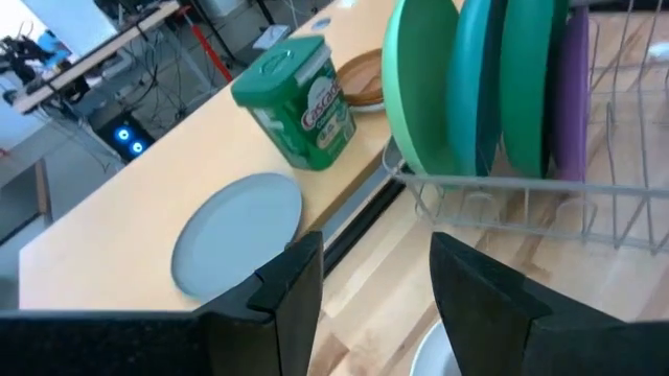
Distance from the fingertips to the white saucer @ x=433, y=346: 11.6 inches.
In the tool frame, the up-or-down offset from the tool line to the teal plate @ x=473, y=85 is 1.6 inches up.
The light green plate @ x=423, y=20 lies to the gripper's right.
The distance from the fingertips to the rack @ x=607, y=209 is 16.6 inches.
The fingertips would draw level with the light green plate @ x=423, y=20 after a forward move of 11.9 inches.
To be in line with the teal plate @ x=473, y=85, the fingertips should slide 4.4 inches right.
In camera coordinates, the teal plate @ x=473, y=85 has a depth of 11.9 inches.
